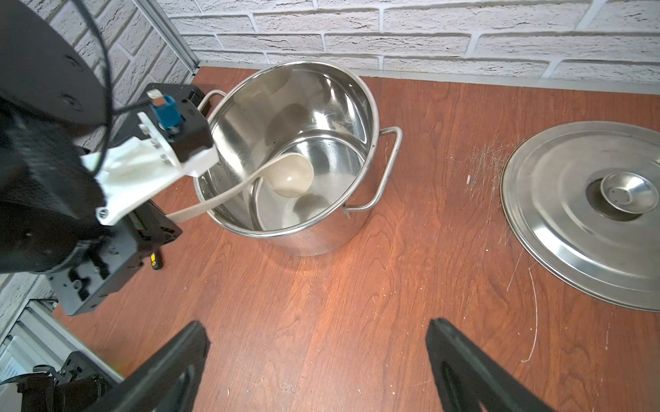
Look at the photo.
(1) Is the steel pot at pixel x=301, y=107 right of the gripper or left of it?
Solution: left
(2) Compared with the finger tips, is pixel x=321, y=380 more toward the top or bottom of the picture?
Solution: bottom
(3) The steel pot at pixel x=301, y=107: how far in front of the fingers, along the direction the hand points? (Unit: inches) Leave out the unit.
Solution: 15.6
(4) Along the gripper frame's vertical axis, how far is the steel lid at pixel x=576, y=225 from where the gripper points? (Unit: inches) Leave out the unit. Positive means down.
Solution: 3.2
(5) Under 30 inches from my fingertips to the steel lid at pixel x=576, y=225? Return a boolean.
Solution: true
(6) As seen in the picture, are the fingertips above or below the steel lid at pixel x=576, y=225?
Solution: below
